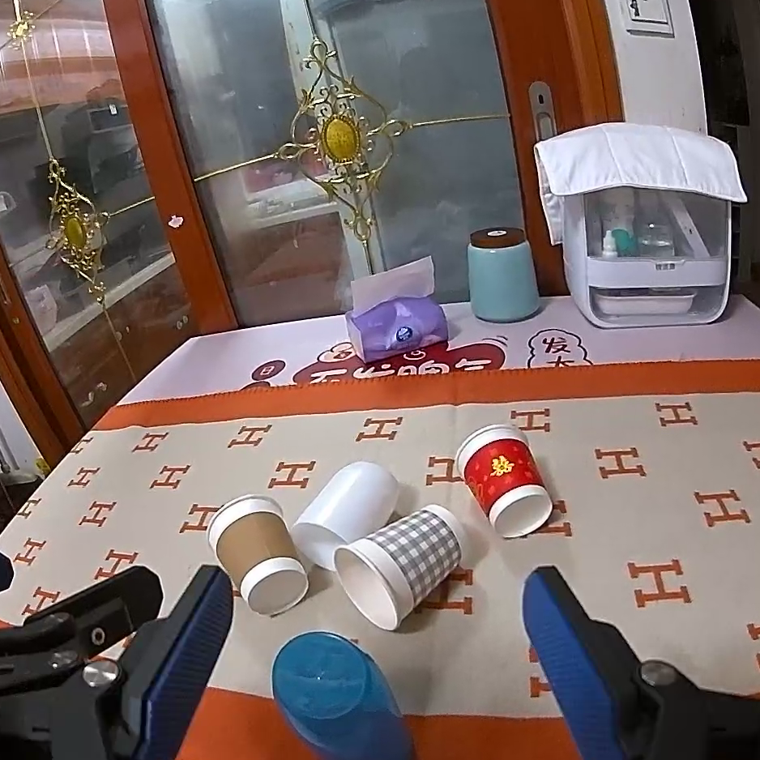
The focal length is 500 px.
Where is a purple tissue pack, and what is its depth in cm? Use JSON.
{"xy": [405, 323], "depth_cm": 70.4}
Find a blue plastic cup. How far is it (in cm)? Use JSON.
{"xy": [337, 700], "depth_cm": 21.7}
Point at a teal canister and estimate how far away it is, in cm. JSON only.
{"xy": [499, 262], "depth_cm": 69.1}
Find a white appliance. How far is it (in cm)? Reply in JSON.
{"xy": [634, 199], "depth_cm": 56.6}
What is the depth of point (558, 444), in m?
0.489
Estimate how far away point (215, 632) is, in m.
0.109
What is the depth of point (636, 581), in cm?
33.6
